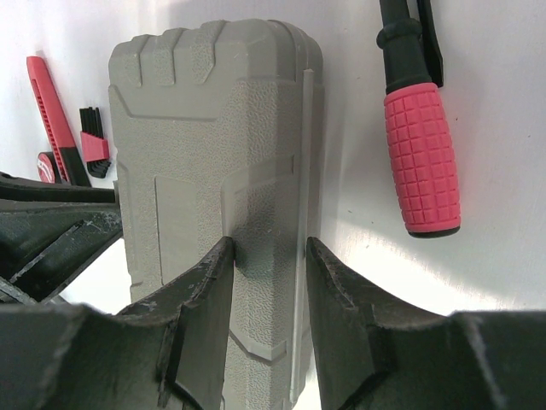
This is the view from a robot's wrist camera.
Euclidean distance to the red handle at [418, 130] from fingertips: 3.0 in
